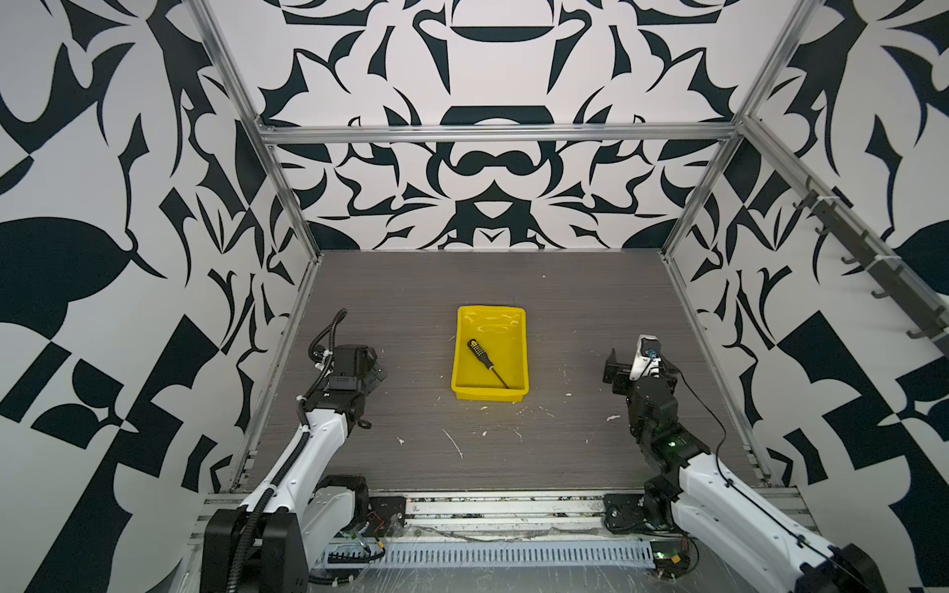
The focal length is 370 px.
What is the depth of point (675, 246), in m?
1.235
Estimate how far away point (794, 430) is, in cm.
78.9
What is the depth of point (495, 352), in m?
0.990
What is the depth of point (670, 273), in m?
1.241
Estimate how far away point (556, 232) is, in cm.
123.2
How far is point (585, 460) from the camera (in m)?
0.825
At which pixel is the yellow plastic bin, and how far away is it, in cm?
(490, 363), 95.9 cm
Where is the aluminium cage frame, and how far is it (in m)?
(849, 219), 0.659 m
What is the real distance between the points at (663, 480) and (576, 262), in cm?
70.7
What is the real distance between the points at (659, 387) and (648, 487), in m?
0.204
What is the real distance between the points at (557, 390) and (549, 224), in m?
0.539
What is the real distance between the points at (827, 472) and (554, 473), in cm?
51.3
